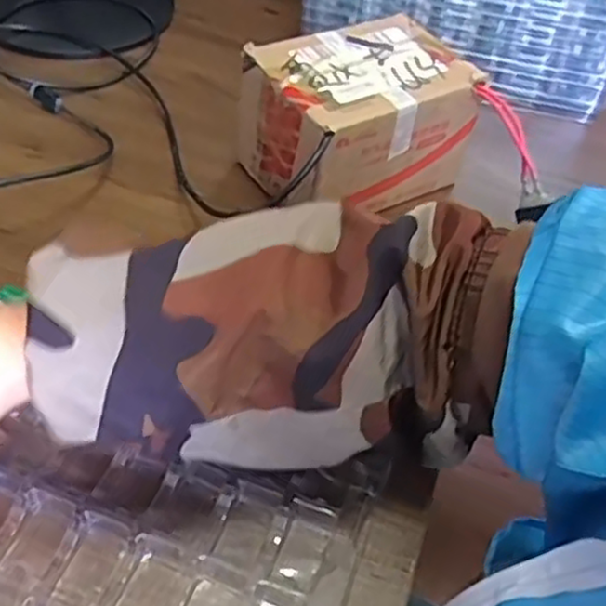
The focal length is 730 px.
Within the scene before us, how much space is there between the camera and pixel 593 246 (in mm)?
273

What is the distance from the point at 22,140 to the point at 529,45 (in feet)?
1.407

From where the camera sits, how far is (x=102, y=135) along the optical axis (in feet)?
1.847

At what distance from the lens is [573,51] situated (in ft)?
2.076

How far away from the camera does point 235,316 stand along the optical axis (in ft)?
1.003

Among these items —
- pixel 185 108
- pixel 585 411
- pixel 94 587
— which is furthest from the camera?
pixel 185 108

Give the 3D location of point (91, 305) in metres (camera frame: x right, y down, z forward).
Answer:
(-0.087, 0.001, 0.298)

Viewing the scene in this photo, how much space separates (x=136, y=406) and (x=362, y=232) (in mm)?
122

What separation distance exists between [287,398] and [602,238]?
0.469ft

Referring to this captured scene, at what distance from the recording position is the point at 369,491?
38.9 centimetres

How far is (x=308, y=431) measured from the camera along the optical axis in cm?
33.1

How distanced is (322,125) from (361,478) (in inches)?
8.41

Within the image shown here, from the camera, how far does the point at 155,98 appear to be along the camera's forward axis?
614 millimetres

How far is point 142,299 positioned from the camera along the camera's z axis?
0.982 ft

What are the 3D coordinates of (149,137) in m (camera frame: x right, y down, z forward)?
(-0.123, -0.132, 0.580)

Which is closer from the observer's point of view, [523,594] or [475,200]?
[523,594]

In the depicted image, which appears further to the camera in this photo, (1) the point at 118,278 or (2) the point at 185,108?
(2) the point at 185,108

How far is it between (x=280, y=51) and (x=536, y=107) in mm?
280

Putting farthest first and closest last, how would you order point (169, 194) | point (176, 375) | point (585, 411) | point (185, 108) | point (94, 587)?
point (185, 108) > point (169, 194) > point (94, 587) > point (176, 375) > point (585, 411)

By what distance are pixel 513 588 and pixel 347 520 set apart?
0.367ft

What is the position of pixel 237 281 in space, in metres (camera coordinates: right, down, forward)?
(-0.028, -0.009, 0.309)

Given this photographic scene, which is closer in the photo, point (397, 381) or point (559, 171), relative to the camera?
point (397, 381)

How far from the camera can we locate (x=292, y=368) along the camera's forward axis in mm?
312
